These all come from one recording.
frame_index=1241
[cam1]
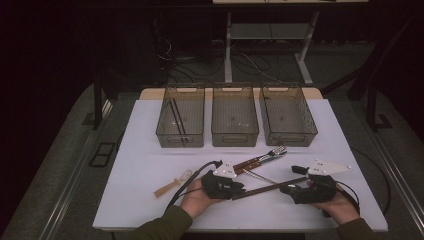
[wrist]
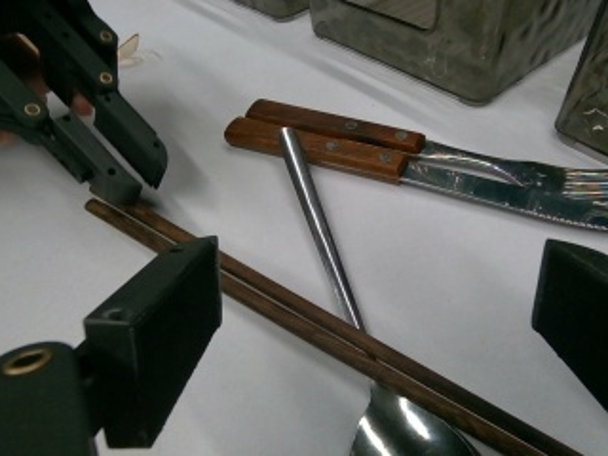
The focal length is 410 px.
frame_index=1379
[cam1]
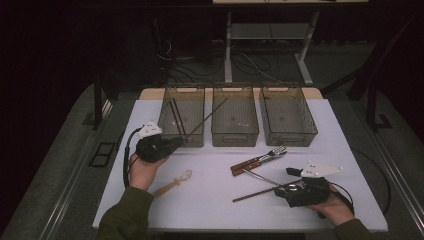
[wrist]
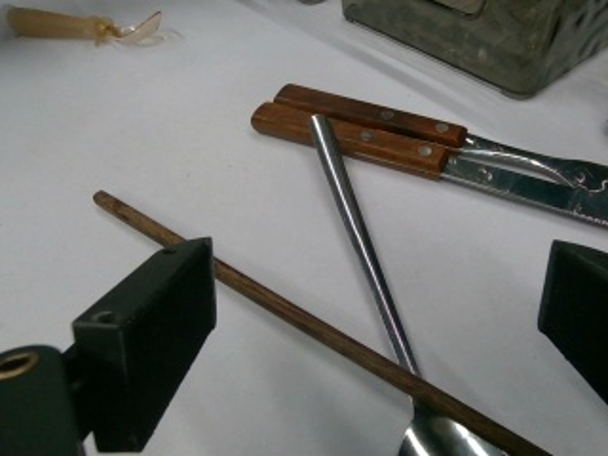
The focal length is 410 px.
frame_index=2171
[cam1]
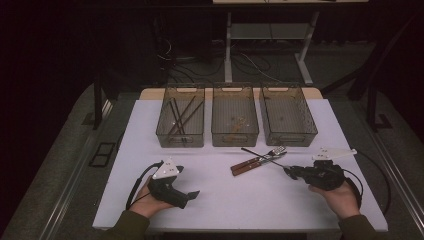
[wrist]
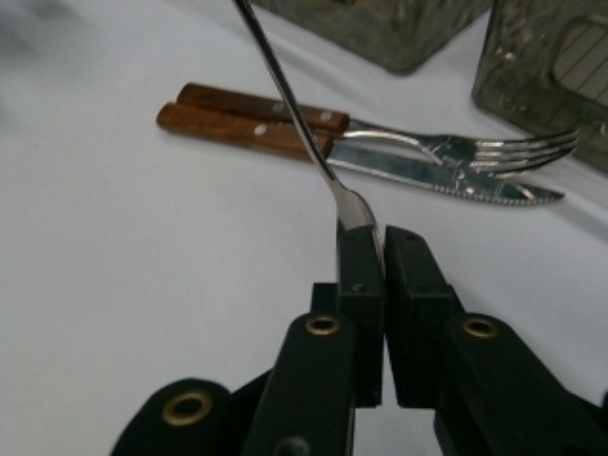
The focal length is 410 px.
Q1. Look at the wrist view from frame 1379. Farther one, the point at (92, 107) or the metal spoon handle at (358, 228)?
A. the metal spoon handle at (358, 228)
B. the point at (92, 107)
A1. B

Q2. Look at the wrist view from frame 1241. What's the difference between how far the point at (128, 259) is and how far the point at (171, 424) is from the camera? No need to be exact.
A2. 2 inches

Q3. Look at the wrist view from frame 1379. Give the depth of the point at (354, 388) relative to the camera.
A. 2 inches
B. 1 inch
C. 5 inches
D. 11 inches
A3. C

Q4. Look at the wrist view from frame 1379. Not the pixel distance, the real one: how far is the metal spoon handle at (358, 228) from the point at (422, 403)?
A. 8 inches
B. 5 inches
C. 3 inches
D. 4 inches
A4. C

